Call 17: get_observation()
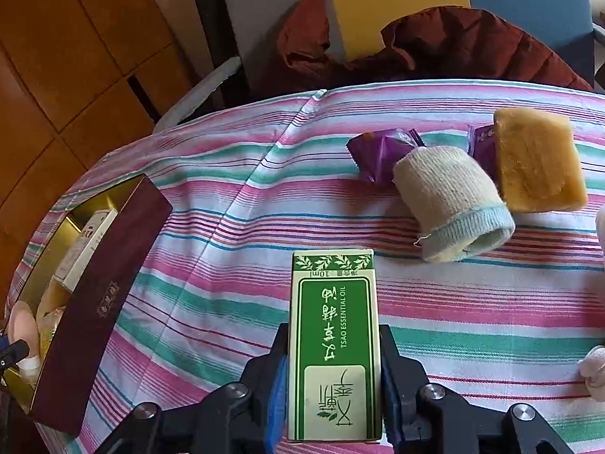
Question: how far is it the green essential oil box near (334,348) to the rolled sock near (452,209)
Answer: Roughly 9.8 cm.

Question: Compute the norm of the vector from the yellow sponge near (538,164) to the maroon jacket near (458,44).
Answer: Roughly 38.4 cm.

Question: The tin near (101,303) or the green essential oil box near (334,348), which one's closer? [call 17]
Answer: The green essential oil box.

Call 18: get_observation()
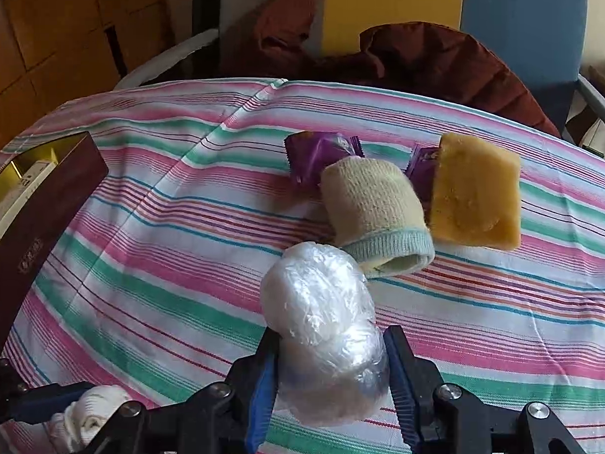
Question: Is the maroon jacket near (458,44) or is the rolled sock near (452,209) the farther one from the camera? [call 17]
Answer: The maroon jacket.

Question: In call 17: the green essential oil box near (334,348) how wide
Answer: Roughly 3.0 cm.

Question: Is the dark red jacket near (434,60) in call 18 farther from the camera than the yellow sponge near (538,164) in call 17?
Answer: Yep.

